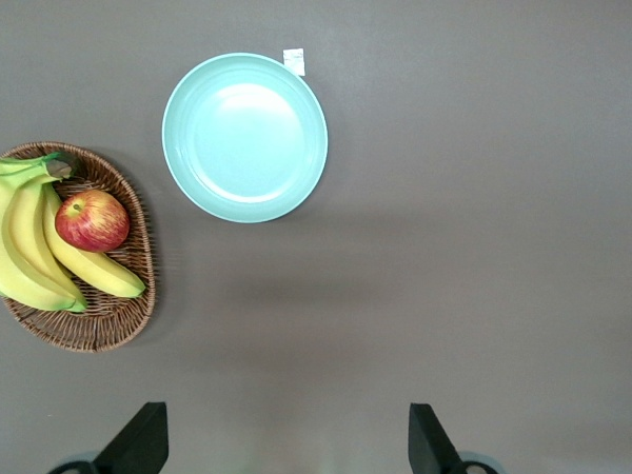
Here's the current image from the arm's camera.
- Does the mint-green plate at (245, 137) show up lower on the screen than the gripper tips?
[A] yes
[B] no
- B
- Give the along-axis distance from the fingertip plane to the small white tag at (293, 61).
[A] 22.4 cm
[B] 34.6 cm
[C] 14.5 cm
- B
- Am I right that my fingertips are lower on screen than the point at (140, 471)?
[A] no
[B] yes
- A
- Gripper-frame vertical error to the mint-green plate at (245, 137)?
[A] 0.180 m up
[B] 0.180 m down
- A
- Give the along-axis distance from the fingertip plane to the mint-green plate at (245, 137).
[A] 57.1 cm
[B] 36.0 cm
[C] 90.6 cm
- B
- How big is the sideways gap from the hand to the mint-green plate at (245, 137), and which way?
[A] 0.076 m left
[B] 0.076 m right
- A
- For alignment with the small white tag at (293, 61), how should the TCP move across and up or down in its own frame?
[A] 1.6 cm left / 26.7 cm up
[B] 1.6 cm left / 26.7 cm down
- A
